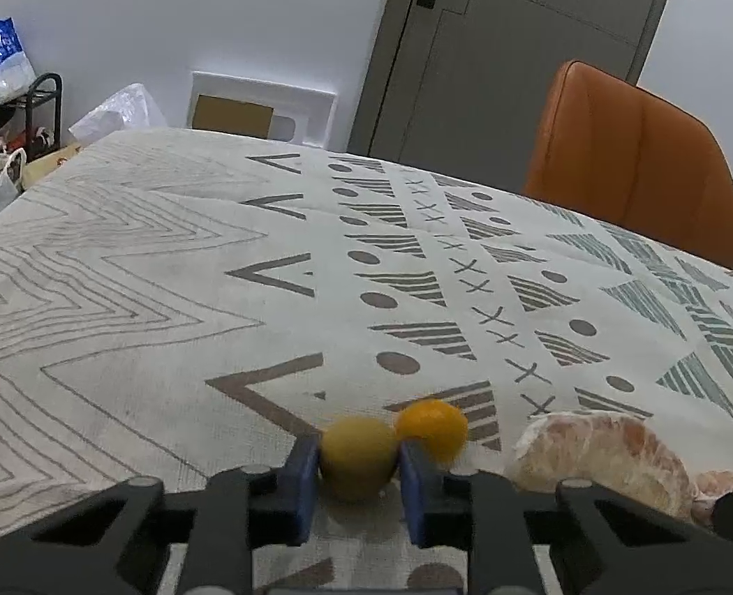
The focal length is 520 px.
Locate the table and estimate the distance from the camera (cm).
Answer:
(87,306), 19.4 cm

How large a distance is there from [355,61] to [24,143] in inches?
42.55

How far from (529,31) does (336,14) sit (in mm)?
602

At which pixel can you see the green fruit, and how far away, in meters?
(357, 457), 0.139 meters

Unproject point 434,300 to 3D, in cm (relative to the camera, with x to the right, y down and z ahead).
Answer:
(3.5, 0.1, 26.7)

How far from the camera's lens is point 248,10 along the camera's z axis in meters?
1.362

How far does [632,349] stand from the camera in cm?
27.6

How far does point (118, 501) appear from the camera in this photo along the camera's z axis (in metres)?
0.083

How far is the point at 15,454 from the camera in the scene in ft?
0.423

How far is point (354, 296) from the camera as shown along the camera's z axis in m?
0.247

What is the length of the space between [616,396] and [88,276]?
257 mm

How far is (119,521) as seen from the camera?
74mm

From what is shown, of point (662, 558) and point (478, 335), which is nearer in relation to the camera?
point (662, 558)

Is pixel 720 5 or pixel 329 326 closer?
pixel 329 326

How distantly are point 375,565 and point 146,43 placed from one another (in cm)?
166.6

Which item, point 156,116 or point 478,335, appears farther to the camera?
point 156,116

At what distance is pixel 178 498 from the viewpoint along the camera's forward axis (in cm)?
9.2

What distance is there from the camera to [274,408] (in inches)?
6.87

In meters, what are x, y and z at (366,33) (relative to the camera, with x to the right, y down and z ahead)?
(0.000, -0.800, 1.426)
